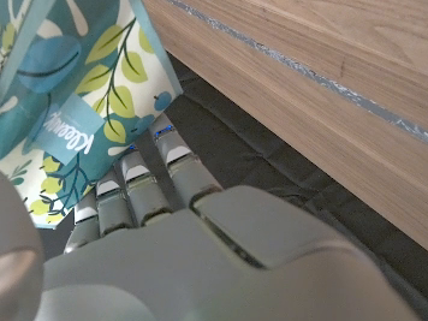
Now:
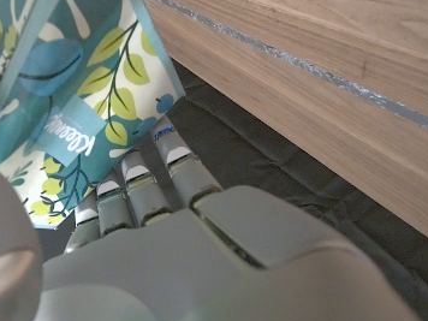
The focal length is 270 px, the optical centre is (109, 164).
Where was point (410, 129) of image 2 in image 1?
[381, 125]
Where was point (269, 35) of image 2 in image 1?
[259, 33]
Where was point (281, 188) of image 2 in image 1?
[267, 179]
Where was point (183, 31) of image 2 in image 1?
[178, 25]
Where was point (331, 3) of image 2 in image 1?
[314, 6]
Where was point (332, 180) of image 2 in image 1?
[313, 173]
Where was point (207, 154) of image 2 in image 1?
[199, 148]
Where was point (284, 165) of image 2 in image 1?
[270, 157]
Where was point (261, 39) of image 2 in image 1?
[251, 36]
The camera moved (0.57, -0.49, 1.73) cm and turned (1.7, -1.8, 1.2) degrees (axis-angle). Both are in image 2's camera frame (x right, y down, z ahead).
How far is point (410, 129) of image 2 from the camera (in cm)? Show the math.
Same point in image 1: (381, 125)
Lens distortion: small
Without the rotation = (381, 125) rotated by (-1.7, 1.8, -1.2) degrees = (397, 126)
Disparity in x = 397 - 410 = -13 px
Pixels from centre = 397 - 109 = 288 px
Depth = (focal length * move right - pixels from centre * move ahead) / disparity = (270 * 0.57 - 288 * 1.73) / (-13) = (153.9 - 498.24) / (-13) = -344.34 / (-13) = 26.5 cm
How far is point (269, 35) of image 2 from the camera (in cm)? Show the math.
Same point in image 1: (259, 33)
Lens distortion: small, but non-square pixels can throw off triangulation
Depth ≈ 33.3 cm
